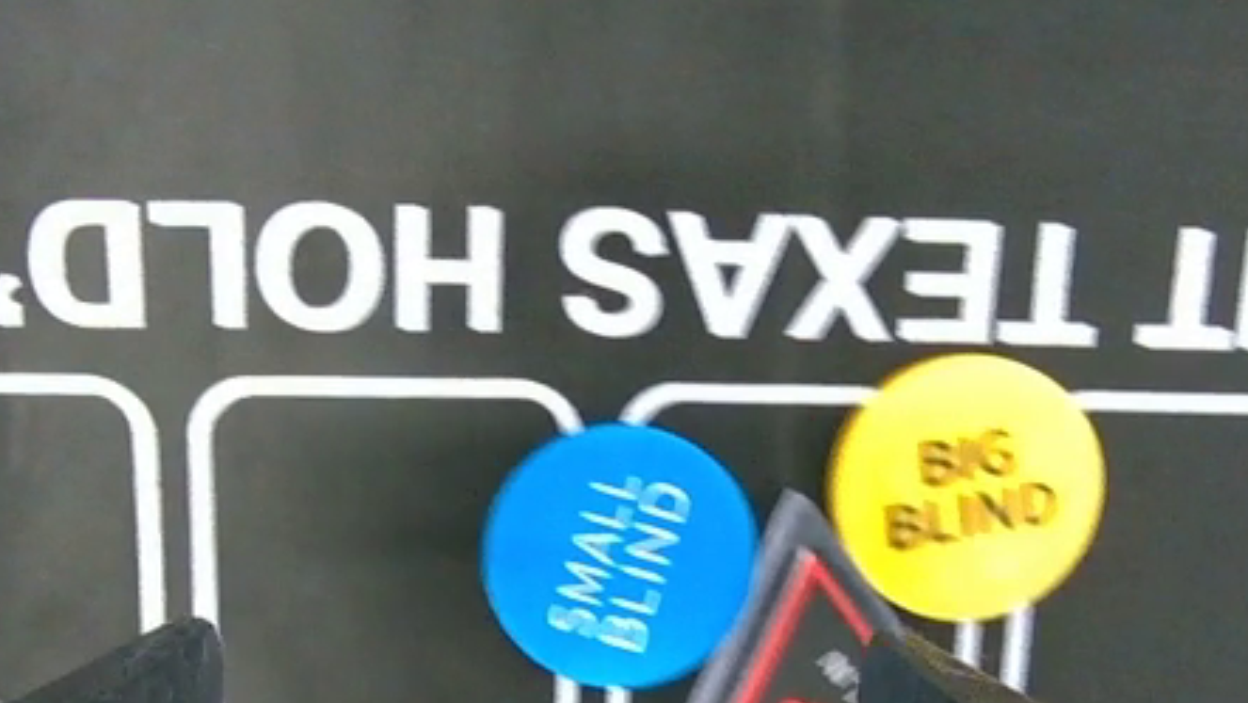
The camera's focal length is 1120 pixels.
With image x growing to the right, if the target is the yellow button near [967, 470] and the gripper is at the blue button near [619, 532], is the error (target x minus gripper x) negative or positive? positive
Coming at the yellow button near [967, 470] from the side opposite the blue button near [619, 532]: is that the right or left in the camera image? right
